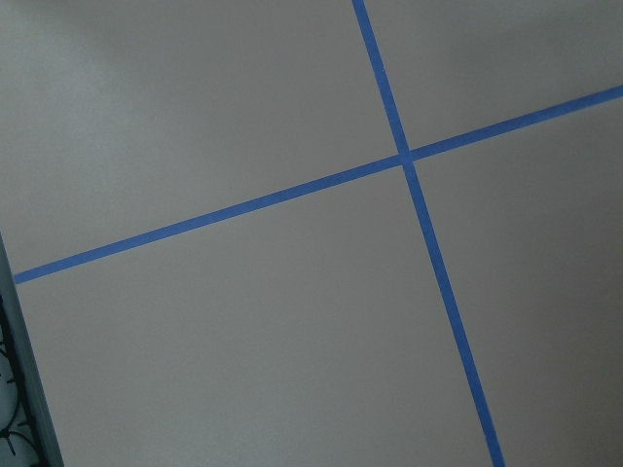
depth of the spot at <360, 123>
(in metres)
0.408 m
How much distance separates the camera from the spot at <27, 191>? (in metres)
0.447 m
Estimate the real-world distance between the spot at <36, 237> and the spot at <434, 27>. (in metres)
0.426 m
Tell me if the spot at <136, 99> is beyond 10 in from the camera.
yep
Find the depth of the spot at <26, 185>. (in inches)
17.6 in
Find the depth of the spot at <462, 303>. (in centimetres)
39.7 cm
